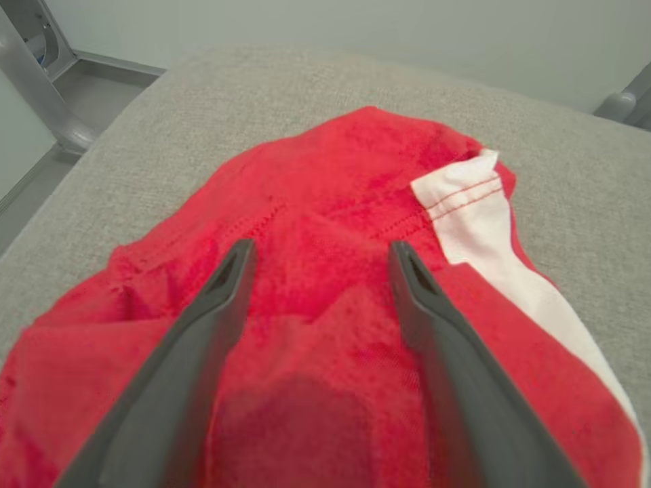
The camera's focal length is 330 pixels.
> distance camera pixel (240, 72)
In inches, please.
Roughly 8.6 inches
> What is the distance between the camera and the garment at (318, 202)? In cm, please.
Roughly 12.9 centimetres
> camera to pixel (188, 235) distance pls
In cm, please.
Roughly 12.1 centimetres
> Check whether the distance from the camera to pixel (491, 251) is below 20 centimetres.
Yes
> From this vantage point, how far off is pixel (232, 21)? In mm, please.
Roughly 491 millimetres
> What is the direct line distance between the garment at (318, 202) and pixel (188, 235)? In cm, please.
Roughly 5.1 centimetres
